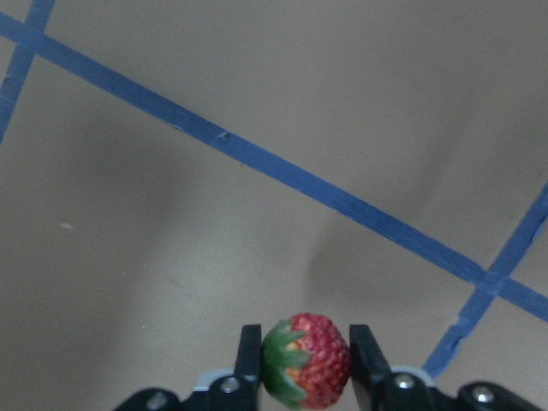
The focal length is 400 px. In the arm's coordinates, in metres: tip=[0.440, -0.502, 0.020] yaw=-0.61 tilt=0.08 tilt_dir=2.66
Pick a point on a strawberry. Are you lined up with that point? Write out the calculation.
Strawberry: at (305, 364)
Spot straight below the gripper: (305, 350)
Offset right in the picture ≈ 0.001 m
Offset up in the picture ≈ 0.009 m (as if seen from straight overhead; perspective puts the point's pixel below the landing spot)
Picture right, in the arm's axes = (cos(yaw), sin(yaw)) = (cos(-0.61), sin(-0.61)) = (0.820, -0.573)
Picture up, in the arm's axes = (-sin(yaw), cos(yaw)) = (0.573, 0.820)
Move = offset right · picture right + offset up · picture up = 0.001 · (0.820, -0.573) + 0.009 · (0.573, 0.820) = (0.006, 0.007) m
Target = tip + move = (0.440, -0.502) + (0.006, 0.007) = (0.446, -0.495) m
Length of the move = √(0.006² + 0.007²) = 0.009 m
Lined up (within 0.02 m)? 0.009 < 0.02, so yes
